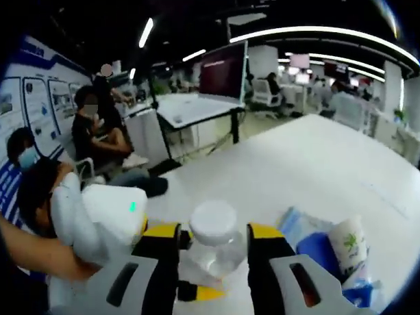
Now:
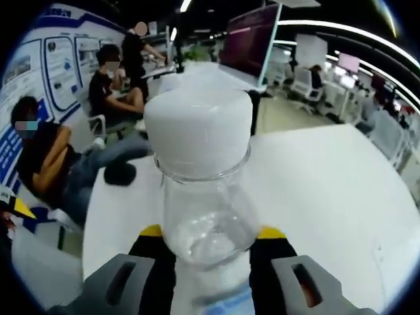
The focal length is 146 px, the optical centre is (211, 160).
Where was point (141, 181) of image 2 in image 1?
[174, 187]
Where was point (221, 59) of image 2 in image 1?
[199, 88]
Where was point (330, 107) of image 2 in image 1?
[292, 107]
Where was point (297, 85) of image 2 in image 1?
[257, 97]
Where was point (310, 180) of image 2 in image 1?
[291, 155]
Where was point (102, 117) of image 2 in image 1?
[89, 159]
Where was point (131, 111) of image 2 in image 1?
[116, 150]
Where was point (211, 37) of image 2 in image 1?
[167, 69]
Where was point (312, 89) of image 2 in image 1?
[272, 96]
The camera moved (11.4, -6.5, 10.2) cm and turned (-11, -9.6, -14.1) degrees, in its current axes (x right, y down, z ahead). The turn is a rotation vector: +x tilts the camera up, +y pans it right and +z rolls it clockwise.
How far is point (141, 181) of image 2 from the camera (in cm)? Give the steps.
Same point in image 1: (174, 187)
Lens distortion: too large to triangulate
Depth by eye ≈ 29.3 cm
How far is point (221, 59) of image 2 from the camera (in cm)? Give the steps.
Same point in image 1: (199, 88)
Lens distortion: too large to triangulate
Depth by eye ≈ 50.1 cm
